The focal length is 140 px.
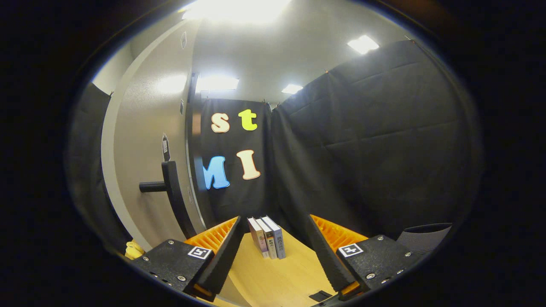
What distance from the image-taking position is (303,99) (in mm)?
1093

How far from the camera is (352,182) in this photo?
0.733m

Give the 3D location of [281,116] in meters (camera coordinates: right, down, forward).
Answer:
(0.050, -0.518, 1.423)

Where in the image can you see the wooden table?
(277, 276)

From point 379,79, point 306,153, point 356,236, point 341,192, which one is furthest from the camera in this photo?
point 306,153

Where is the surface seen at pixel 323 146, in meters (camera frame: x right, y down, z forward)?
(0.329, -0.106, 0.948)

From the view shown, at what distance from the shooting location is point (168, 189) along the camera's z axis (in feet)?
0.445

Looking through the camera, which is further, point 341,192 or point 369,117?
point 341,192

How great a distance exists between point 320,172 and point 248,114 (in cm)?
109.5

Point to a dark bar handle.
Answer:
(171,191)

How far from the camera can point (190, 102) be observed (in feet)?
1.144

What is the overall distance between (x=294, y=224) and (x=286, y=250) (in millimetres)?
583

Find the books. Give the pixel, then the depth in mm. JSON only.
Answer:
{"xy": [267, 236], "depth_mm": 506}

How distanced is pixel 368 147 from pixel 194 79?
2.782 feet

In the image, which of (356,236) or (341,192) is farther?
(341,192)

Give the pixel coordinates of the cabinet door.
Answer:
[145, 140]

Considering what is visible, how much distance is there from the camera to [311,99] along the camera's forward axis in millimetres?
1000

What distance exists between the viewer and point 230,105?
4.668 feet

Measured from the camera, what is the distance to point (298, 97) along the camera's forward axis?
1152mm

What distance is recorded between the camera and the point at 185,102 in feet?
1.085

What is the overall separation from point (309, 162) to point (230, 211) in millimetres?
862
